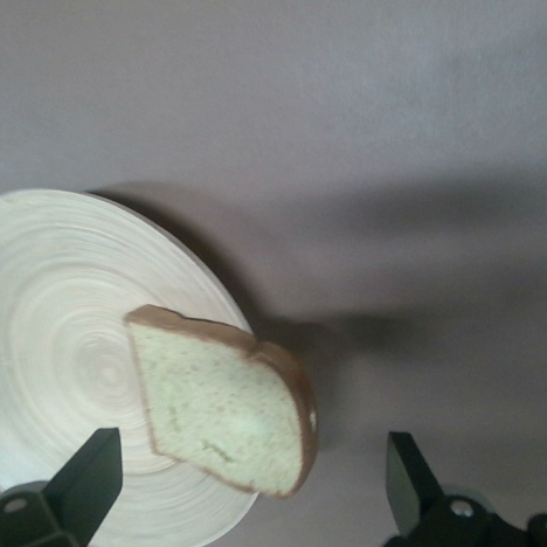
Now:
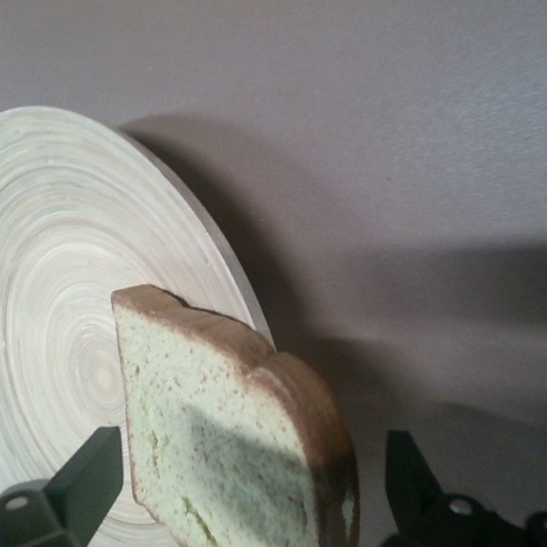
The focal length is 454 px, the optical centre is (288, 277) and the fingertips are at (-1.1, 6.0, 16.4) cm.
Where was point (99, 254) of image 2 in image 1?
[101, 285]
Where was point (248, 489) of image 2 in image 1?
[254, 420]
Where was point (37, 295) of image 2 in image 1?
[41, 320]
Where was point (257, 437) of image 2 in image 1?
[258, 390]
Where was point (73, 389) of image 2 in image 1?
[80, 387]
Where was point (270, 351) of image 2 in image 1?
[255, 341]
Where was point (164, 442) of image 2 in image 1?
[182, 407]
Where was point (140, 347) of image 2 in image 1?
[157, 349]
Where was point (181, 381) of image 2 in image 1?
[198, 367]
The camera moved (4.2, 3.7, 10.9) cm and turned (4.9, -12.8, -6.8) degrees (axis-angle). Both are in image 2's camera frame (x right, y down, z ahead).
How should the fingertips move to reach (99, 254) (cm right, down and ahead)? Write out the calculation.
In image 1: (101, 285)
Lens distortion: small
With the camera's turn undone = (101, 285) rotated by (-4.9, 12.8, 6.8) degrees = (209, 307)
Parallax in x = 209 − 99 = 110 px
Pixels from centre = 209 − 288 = -79 px
Depth = (focal length × move right − pixels from centre × move ahead) ÷ parallax = (454 × 4.2 − (-79) × 10.9) ÷ 110 = (1906.8 − (-861.1)) ÷ 110 = 2767.9 ÷ 110 = 25.2 cm
Right of the camera = (x − centre x) × depth ÷ focal length = (99 − 288) × 25.2 ÷ 454 = -10.5 cm
Down from the camera = (y − centre y) × depth ÷ focal length = (254 − 277) × 25.2 ÷ 454 = -1.3 cm
Offset = (right, down, depth) − fingertips = (-10.5, -1.3, 25.2) − (-1.1, 6.0, 16.4) = (-9.4, -7.3, 8.8) cm
Would closing now pinch that exact spot? no
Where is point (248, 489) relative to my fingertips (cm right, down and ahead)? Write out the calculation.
In image 1: (254, 420)
Lens distortion: small
With the camera's turn undone = (254, 420) rotated by (-4.9, 12.8, 6.8) degrees = (337, 466)
Parallax in x = 337 − 248 = 89 px
Pixels from centre = 337 − 288 = 49 px
Depth = (focal length × move right − pixels from centre × move ahead) ÷ parallax = (454 × 4.2 − 49 × 10.9) ÷ 89 = (1906.8 − 534.1) ÷ 89 = 1372.7 ÷ 89 = 15.4 cm
Right of the camera = (x − centre x) × depth ÷ focal length = (248 − 288) × 15.4 ÷ 454 = -1.4 cm
Down from the camera = (y − centre y) × depth ÷ focal length = (489 − 277) × 15.4 ÷ 454 = 7.2 cm
Offset = (right, down, depth) − fingertips = (-1.4, 7.2, 15.4) − (-1.1, 6.0, 16.4) = (-0.3, 1.2, -1.0) cm
Would closing now pinch that exact spot? maybe
